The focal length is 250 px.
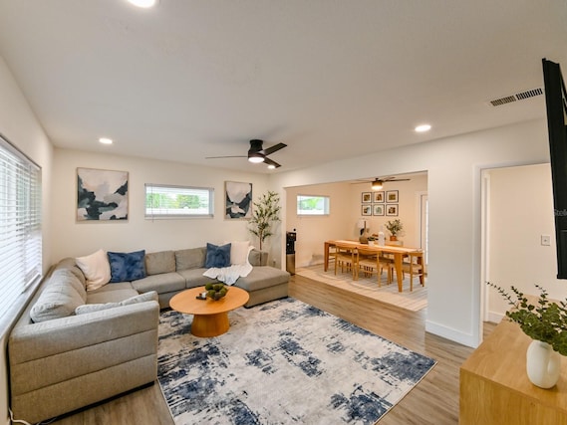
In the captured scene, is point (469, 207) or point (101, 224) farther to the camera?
point (101, 224)

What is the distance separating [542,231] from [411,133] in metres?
2.06

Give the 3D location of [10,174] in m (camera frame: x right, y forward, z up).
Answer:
(-2.20, 1.88, 0.30)

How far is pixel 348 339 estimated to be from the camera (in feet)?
9.68

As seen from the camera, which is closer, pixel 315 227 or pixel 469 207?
pixel 469 207

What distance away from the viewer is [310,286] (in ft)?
16.7

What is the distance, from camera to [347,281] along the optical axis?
215 inches

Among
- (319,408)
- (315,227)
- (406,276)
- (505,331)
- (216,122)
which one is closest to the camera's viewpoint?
(505,331)

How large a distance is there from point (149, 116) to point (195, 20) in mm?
1498

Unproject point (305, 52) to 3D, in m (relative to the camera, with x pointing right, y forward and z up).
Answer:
(0.12, 1.42, 0.91)

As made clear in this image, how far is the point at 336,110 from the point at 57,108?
8.32 ft

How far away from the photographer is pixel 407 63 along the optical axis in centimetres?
155

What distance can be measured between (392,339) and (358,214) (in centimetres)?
497

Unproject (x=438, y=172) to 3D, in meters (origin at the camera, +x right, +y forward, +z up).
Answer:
(1.91, 3.19, 0.49)

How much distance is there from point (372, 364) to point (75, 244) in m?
4.34

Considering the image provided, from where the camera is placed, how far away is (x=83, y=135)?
293 centimetres

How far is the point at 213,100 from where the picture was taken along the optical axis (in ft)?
6.62

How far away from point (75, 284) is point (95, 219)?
5.11 feet

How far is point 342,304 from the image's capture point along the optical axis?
410 cm

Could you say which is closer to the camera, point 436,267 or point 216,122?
point 216,122

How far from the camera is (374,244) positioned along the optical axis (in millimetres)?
5649

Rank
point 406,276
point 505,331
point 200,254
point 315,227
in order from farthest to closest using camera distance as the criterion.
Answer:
point 315,227, point 406,276, point 200,254, point 505,331

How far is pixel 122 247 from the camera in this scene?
4009 mm
